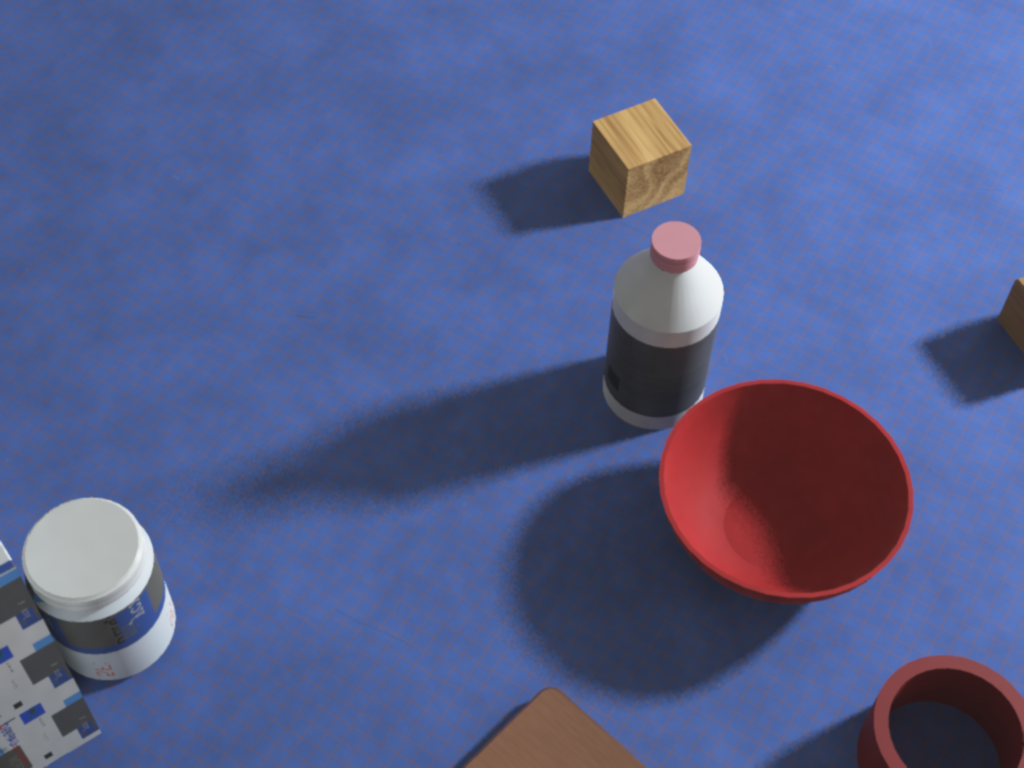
(1) Distance between the jar located at (99,588) and the block located at (639,157) please
Round it.
Solution: approx. 50 centimeters
(2) Distance between the spot at (120,113) and the spot at (54,296) please
Round it.
Solution: approx. 18 centimeters
(3) Distance between the bowl located at (785,491) and the bottle located at (661,329) please
Round it.
Solution: approx. 15 centimeters
(4) Distance between the spot at (600,731) and the spot at (416,115) please
Round it.
Solution: approx. 52 centimeters
(5) Distance between the spot at (838,536) and the spot at (795,307) please
Round it.
Solution: approx. 19 centimeters
(6) What distance separates the spot at (413,50) from the camera? Round it.
Solution: approx. 126 centimeters
(7) If you measured from the camera, would the jar located at (99,588) or the block located at (639,157) be closer?
Solution: the jar
(8) Need depth of the bowl located at (785,491) from the camera. Round it.
Solution: approx. 103 centimeters
